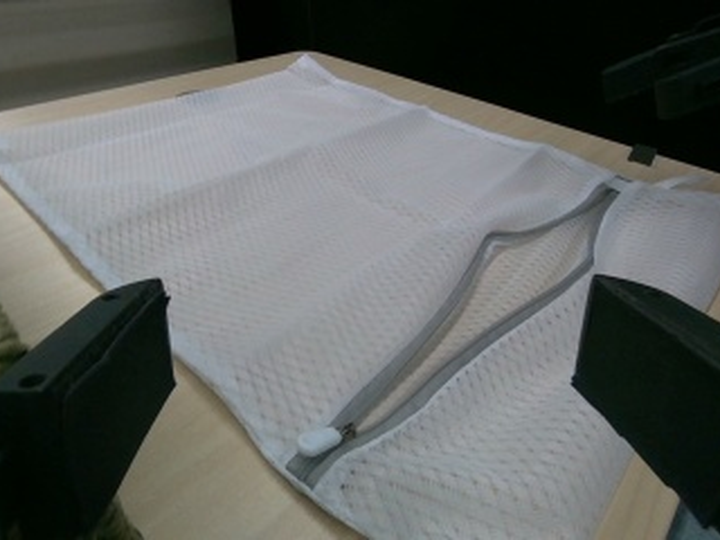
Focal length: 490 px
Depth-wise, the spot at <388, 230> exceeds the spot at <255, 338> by 0.10 m.
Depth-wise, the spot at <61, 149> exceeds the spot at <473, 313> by 0.11 m.
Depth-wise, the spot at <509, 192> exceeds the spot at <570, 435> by 0.18 m.
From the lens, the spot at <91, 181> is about 0.36 m away.
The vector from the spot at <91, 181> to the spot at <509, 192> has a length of 0.33 m.
